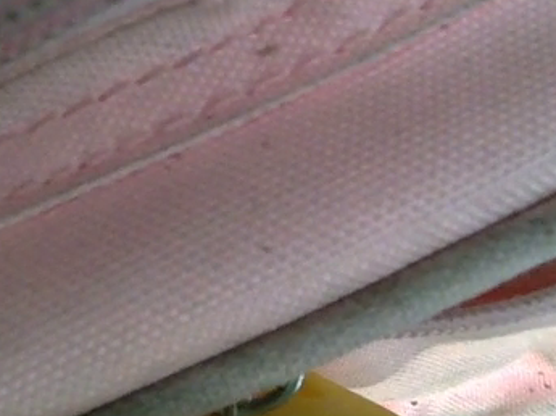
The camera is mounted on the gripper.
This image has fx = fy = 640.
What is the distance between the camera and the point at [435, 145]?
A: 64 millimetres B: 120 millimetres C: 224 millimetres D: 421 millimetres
A

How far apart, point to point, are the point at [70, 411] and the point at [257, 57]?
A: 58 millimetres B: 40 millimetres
B

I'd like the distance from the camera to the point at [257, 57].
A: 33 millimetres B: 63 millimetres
B

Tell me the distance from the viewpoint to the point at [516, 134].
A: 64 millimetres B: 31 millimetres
A

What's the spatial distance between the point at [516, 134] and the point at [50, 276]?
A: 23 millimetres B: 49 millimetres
B

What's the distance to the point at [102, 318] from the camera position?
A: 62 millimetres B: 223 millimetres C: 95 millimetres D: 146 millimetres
A

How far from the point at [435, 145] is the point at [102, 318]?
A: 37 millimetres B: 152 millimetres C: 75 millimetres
A

